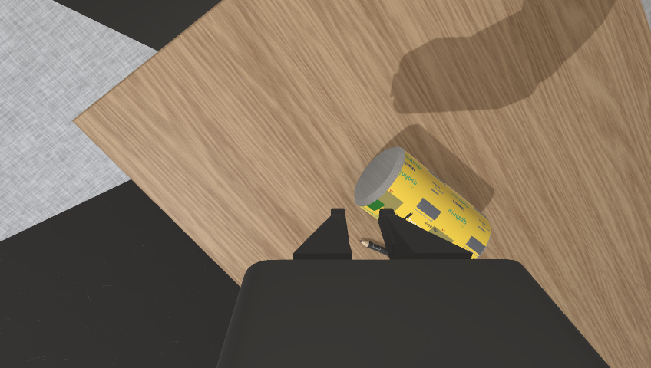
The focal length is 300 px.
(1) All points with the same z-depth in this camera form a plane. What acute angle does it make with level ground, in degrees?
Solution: 16
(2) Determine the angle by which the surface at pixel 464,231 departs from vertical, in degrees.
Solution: 78
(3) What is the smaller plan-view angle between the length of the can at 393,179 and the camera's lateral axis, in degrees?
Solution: 37
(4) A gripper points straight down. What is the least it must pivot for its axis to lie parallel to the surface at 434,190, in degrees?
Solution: 54
